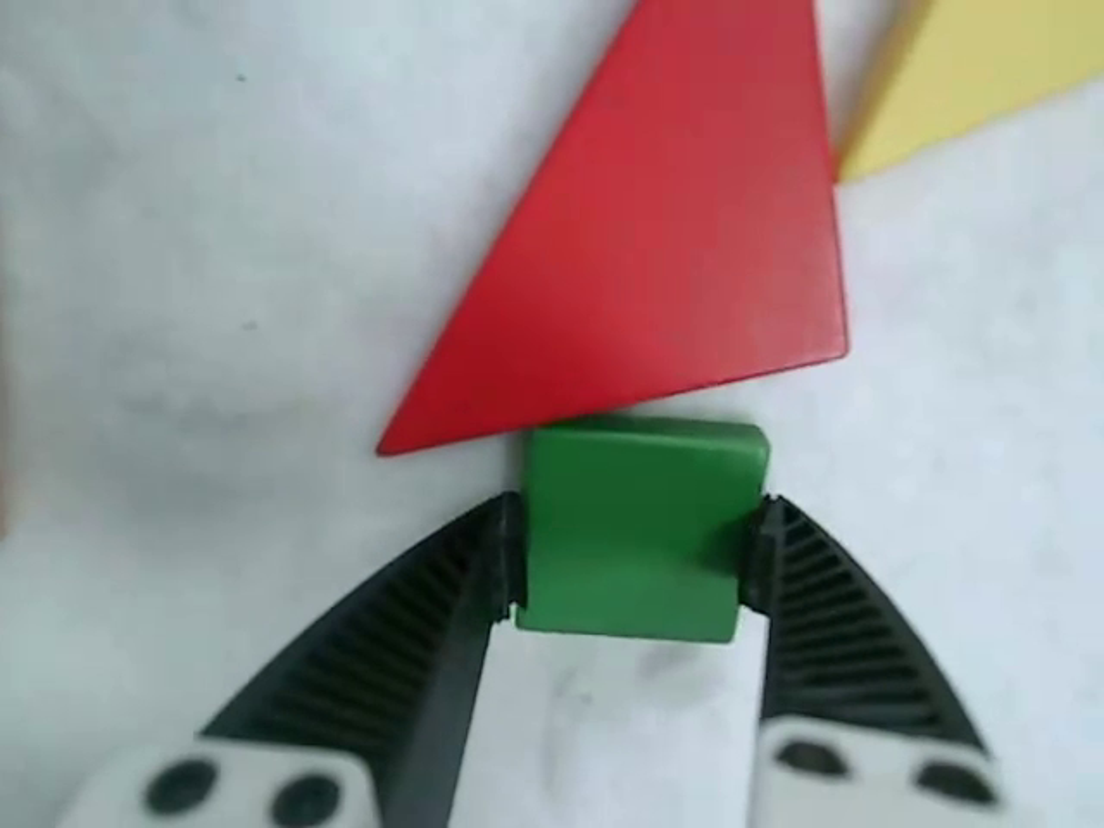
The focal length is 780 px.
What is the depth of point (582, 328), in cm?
10.7
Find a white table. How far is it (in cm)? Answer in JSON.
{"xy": [175, 259], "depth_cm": 11.0}
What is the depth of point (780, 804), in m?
0.068
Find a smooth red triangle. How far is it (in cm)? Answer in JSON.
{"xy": [673, 259], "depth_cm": 10.3}
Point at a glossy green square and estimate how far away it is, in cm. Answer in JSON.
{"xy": [642, 520], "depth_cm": 11.7}
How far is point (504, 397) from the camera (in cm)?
11.2
